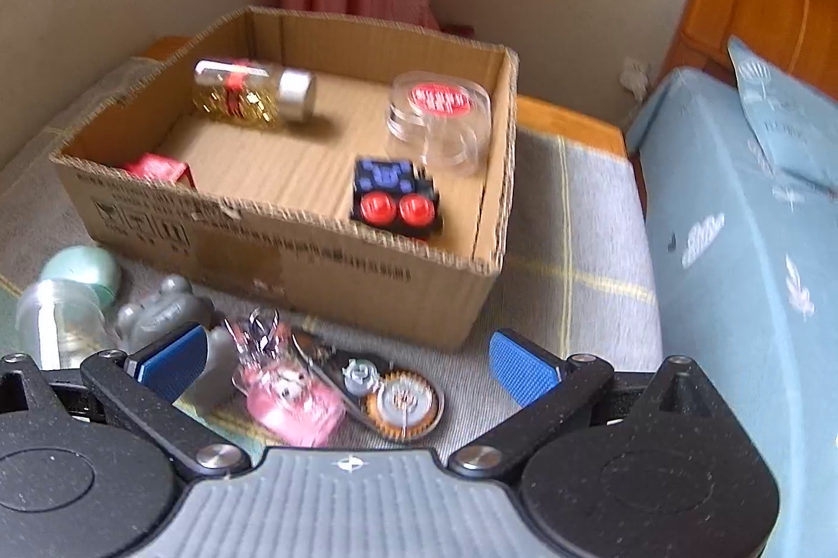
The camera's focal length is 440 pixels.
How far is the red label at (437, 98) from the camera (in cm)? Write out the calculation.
Real size ≈ 4.6 cm
Endpoints: (408, 95), (471, 103)
Apparent size = sqrt((471 - 408)^2 + (103 - 95)^2) = 64 px
Distance = focal length * real size / apparent size = 440 * 4.6 / 64 = 31.6 cm
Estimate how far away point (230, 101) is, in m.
0.320
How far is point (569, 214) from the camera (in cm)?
31.3
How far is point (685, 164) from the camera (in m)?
0.749
